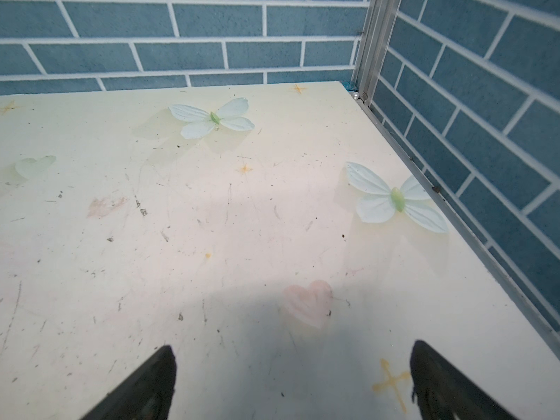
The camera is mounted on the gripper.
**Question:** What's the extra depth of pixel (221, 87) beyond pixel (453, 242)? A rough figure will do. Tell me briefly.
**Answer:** Pixel (221, 87) is more remote from the camera than pixel (453, 242) by 17 cm.

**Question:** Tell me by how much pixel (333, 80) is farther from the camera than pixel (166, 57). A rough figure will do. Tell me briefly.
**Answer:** How much farther pixel (333, 80) is than pixel (166, 57) from the camera: 7 cm.

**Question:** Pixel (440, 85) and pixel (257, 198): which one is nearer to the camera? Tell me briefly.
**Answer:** In the comparison between pixel (440, 85) and pixel (257, 198), the closer to the camera is pixel (257, 198).

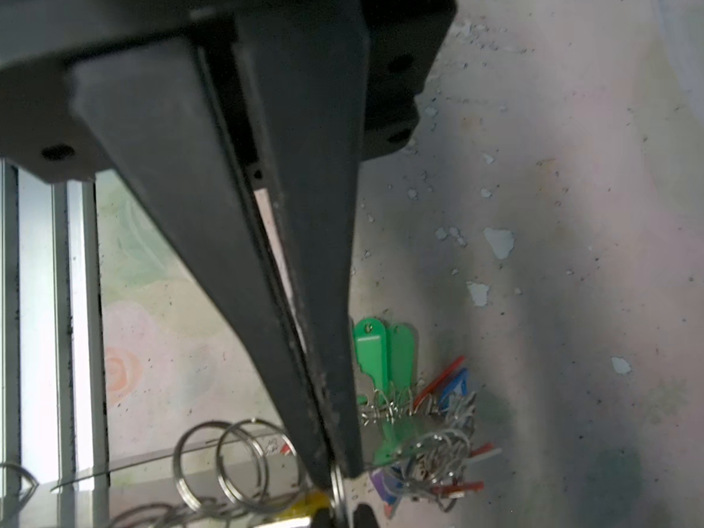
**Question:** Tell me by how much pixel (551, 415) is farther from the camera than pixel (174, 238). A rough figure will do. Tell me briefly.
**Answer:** How much farther pixel (551, 415) is than pixel (174, 238) from the camera: 17 cm.

